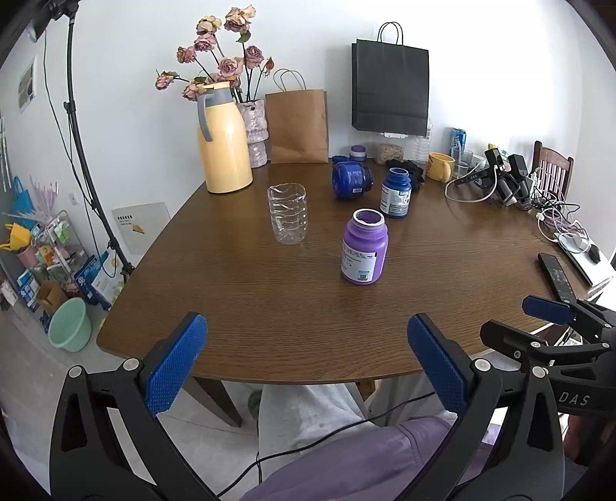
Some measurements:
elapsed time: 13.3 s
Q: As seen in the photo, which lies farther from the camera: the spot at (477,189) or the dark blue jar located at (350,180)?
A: The spot at (477,189)
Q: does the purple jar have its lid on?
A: no, the purple jar is open with no lid on it.
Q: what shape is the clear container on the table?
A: it's roughly a cylinder with a ridged, wavy surface.
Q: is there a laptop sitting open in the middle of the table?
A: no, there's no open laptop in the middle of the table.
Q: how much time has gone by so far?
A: 13.3 seconds
